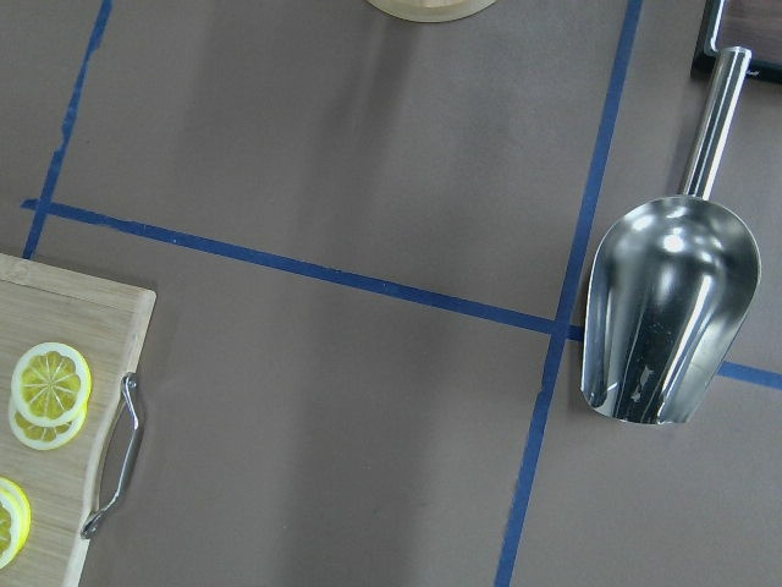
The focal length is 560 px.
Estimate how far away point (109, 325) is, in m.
0.407
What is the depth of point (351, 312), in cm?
40.5
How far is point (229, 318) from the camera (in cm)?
41.3
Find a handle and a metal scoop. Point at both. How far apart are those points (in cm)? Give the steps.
Handle: at (734, 60), depth ≈ 35.7 cm
Metal scoop: at (675, 280), depth ≈ 35.0 cm
Offset in the image plane ≈ 14.6 cm
Depth offset = 35.7 − 35.0 = 0.7 cm
Total distance = √(offset in the image plane² + depth offset²) = √(14.6² + 0.7²) = 14.6 cm
